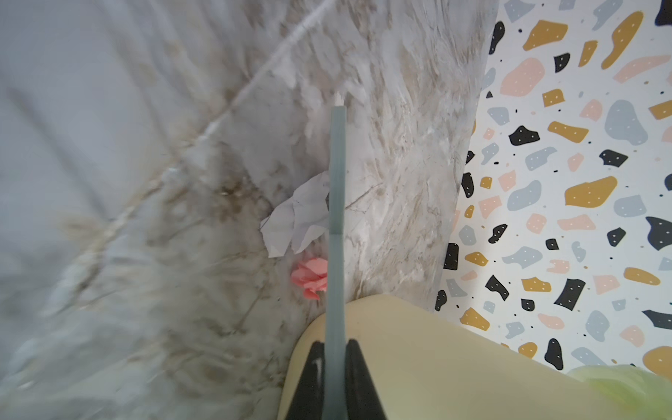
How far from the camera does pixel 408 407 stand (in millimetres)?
158

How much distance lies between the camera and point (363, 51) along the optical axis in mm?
210

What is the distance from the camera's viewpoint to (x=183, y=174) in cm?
13.0

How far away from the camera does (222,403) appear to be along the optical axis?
0.587 feet

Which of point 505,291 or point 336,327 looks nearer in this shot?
point 336,327

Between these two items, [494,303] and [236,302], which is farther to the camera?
[494,303]

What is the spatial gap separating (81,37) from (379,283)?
0.312 m

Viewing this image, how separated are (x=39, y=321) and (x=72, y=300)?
0.037ft

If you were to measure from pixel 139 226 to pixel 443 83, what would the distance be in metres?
0.364

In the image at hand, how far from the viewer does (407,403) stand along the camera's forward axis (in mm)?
161

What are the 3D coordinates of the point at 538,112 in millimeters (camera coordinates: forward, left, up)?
(428, -344, 156)

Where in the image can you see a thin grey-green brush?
(337,165)

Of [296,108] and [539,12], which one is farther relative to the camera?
[539,12]

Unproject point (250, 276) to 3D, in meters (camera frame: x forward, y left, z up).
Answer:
(0.174, 0.060, -0.044)

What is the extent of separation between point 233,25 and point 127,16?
4.7 cm

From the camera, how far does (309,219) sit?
20.3 centimetres

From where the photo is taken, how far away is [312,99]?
18.1 cm

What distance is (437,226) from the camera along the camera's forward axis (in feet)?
1.449
